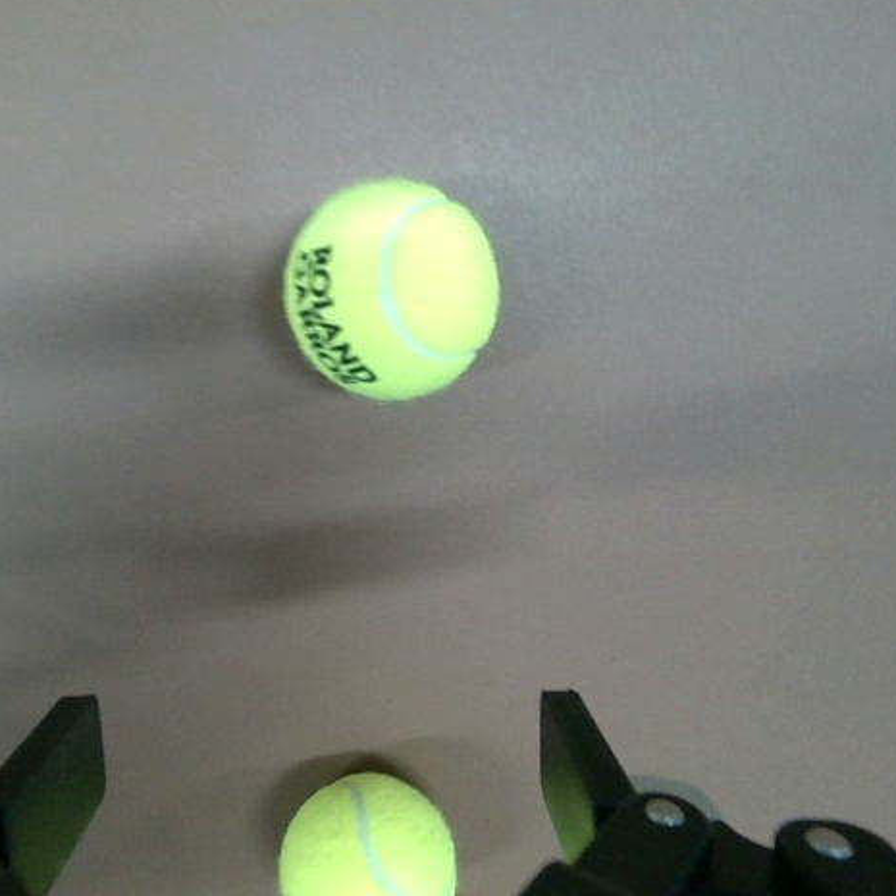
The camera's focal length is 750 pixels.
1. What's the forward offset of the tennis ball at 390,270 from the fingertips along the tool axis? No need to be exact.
0.06 meters
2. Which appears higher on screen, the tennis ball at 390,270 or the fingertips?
the tennis ball at 390,270
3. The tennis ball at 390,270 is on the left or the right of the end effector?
right
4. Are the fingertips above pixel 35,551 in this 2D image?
no
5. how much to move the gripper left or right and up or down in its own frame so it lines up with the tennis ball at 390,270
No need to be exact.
right: 0.02 meters / up: 0.10 meters
